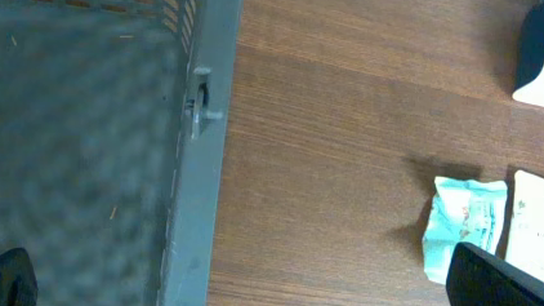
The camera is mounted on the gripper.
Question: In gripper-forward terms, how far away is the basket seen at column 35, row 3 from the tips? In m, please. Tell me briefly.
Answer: 0.370 m forward.

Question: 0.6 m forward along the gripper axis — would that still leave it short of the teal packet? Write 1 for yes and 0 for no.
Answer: 0

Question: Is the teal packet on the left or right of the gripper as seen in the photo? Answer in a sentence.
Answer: It's right for the teal packet.

